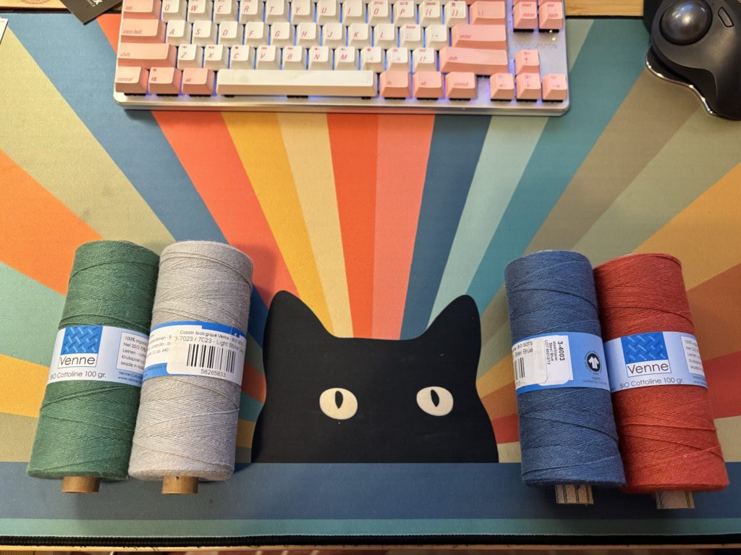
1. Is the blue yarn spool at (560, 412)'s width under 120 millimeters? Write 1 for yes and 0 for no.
1
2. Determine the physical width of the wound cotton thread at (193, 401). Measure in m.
I'd say 0.060 meters.
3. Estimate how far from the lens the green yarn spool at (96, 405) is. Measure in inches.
That's 16.4 inches.
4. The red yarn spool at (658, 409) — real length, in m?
Estimated 0.147 meters.
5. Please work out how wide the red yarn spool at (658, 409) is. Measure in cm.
Approximately 5.5 centimeters.
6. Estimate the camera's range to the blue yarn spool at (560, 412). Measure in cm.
Maybe 41.3 centimeters.
